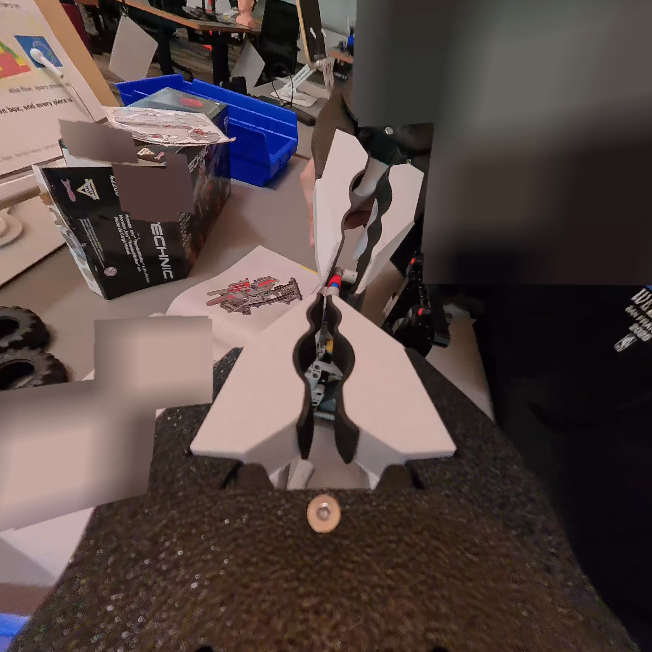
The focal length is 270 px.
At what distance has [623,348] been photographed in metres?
0.22

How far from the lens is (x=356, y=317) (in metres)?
0.11

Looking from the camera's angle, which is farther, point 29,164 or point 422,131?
point 29,164

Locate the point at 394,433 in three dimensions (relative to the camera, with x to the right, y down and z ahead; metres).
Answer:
(0.017, 0.027, 0.068)

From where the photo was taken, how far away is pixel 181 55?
159.25 inches

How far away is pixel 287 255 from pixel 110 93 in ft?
0.95

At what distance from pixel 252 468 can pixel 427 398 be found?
50mm

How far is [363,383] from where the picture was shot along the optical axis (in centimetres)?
8.3

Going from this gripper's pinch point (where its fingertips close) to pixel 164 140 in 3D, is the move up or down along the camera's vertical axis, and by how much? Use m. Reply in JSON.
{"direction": "up", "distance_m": 0.185}

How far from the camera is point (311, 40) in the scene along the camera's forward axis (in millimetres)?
979

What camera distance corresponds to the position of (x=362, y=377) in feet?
0.28

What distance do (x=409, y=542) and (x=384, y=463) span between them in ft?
0.07

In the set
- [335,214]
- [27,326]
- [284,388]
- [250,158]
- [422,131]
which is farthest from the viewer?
[250,158]

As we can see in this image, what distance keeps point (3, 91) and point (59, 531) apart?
14.98 inches

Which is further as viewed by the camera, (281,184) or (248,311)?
(281,184)

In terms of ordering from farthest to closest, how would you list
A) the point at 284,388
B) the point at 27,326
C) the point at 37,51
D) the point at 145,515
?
the point at 37,51
the point at 27,326
the point at 284,388
the point at 145,515

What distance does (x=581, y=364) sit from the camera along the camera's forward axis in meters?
0.25

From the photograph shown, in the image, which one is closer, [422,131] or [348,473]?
[422,131]

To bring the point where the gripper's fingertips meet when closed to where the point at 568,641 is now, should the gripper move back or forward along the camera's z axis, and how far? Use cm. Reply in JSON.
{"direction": "back", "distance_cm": 11.5}

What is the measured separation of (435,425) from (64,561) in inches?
10.15

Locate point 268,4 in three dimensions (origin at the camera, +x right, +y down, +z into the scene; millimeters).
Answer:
(-649, -3649, 3103)

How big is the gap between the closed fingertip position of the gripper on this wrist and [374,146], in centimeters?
12.4

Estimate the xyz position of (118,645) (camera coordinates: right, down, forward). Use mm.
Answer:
(-28, 43, 37)

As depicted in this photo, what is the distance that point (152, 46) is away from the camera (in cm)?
248.1

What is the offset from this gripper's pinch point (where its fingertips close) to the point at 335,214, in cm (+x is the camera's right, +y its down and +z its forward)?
(0.6, -5.2, 1.0)

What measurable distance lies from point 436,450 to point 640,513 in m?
0.25

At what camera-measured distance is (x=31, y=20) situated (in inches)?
10.79
